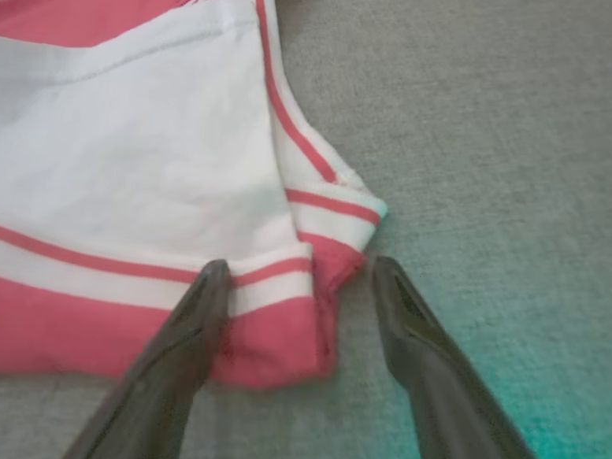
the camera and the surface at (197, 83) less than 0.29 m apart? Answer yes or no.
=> Yes
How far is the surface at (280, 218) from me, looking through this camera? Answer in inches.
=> 4.2 in
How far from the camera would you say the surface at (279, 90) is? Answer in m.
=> 0.134 m
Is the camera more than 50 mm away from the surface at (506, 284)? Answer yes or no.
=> Yes
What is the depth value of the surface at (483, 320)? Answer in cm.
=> 9.3 cm
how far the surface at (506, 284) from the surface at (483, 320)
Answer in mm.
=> 11 mm
